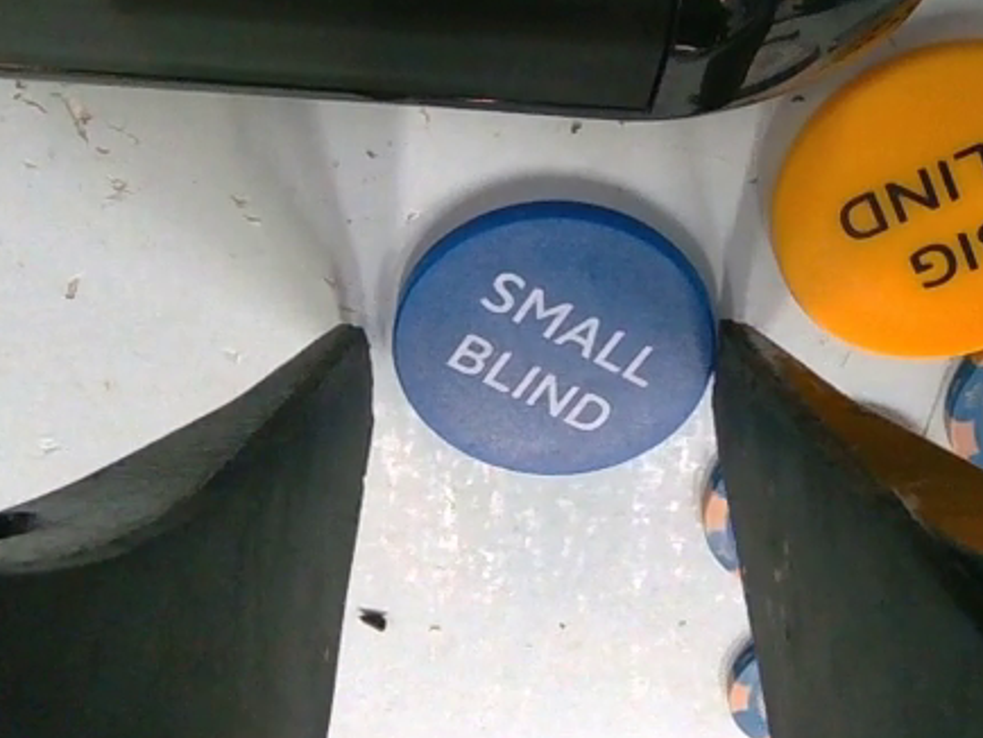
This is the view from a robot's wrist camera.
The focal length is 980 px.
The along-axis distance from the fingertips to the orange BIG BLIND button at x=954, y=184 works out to 0.008 meters.
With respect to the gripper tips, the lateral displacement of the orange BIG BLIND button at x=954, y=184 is 0.057 meters to the right.
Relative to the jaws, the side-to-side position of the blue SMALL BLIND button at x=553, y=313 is 0.002 meters to the right.
